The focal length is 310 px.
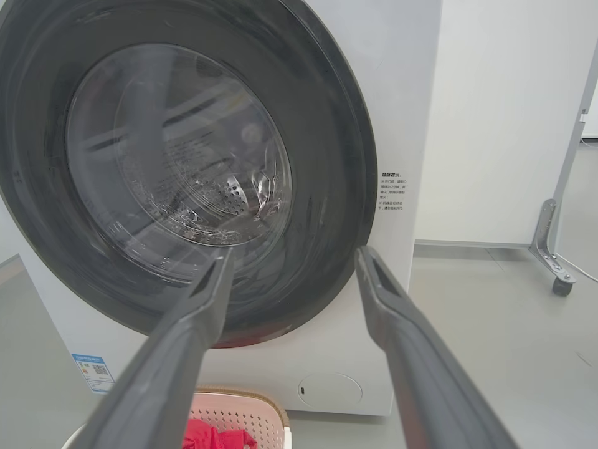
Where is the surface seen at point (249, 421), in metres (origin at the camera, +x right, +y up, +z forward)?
(-0.083, -0.329, 0.485)

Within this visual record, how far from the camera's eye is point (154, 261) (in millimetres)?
455

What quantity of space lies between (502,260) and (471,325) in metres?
0.401

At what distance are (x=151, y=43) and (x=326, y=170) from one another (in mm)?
228

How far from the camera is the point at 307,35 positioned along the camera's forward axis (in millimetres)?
300

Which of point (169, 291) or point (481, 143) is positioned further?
point (481, 143)

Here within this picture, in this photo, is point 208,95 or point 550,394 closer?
point 208,95

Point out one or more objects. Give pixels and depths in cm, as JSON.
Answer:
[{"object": "basket", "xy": [243, 418], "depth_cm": 48.7}]

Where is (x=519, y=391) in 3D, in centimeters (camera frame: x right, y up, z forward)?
(46.1, -34.6, 58.6)

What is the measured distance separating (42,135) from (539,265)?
1.325m

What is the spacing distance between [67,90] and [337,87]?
0.313 metres

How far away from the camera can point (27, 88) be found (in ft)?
1.170

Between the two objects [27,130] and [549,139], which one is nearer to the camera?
[27,130]

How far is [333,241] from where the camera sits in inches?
15.26

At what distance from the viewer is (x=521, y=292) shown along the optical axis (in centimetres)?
87.6

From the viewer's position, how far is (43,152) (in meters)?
0.394

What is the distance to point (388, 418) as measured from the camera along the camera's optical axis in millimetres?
566

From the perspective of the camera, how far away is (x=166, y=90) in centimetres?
37.2
